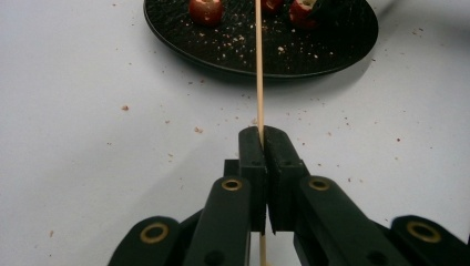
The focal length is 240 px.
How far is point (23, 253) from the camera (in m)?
0.112
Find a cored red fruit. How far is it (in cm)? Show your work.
Location: (203, 12)
Edge pixels: (190, 13), (222, 13)
Size in the image = 222 − 190 = 32 px
Physical size ≈ 2.8 cm
Distance = focal length × physical size ÷ size in the image = 240 × 2.8 ÷ 32 = 21.0 cm
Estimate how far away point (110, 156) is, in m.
0.144
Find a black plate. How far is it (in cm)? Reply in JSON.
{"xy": [303, 53], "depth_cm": 19.4}
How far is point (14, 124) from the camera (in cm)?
15.3
